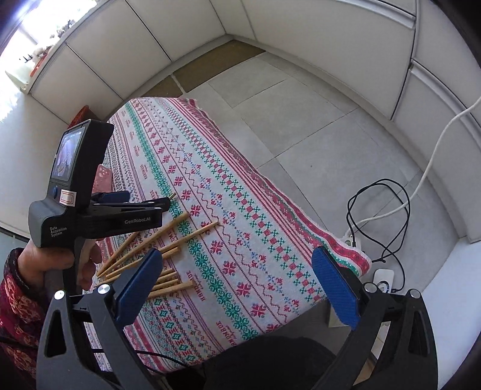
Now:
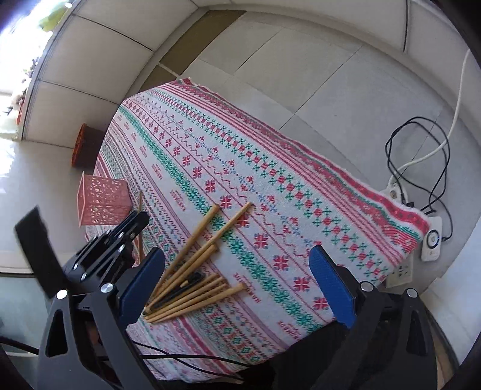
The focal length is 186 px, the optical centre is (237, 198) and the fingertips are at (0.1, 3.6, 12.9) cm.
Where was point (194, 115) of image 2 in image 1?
[189, 134]
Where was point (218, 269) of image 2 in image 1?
[174, 265]
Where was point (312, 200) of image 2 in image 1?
[265, 222]
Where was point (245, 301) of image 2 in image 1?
[191, 297]
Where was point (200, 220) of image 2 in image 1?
[169, 220]
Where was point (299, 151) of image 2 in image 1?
[265, 184]
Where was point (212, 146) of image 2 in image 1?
[197, 163]
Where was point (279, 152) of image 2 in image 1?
[248, 181]
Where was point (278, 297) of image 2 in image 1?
[221, 298]
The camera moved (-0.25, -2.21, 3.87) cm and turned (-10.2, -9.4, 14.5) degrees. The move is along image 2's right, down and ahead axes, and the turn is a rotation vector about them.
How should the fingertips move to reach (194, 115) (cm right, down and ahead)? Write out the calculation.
Match in image 1: (189, 134)
Lens distortion: small
Corrected for the turn = (189, 134) rotated by (10.2, 9.4, -14.5) degrees = (199, 109)
Shift in y = 109 − 115 = -6 px, too small to triangulate
Depth ≈ 23.8 cm
Right of the camera ≈ -6.0 cm
Down from the camera ≈ -11.6 cm
From the fingertips = (right, down, depth) − fingertips = (-6.0, -11.6, 23.8) − (0.1, 3.6, 12.9) = (-6.1, -15.2, 10.9) cm
If I closed now, would that point be between the fingertips? no
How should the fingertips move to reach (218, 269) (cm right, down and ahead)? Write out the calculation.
Match in image 1: (174, 265)
Lens distortion: too large to triangulate
Depth ≈ 19.9 cm
Right of the camera ≈ -2.2 cm
Down from the camera ≈ 8.1 cm
From the fingertips = (right, down, depth) − fingertips = (-2.2, 8.1, 19.9) − (0.1, 3.6, 12.9) = (-2.3, 4.5, 7.0) cm
If I closed now, would that point be between the fingertips? no
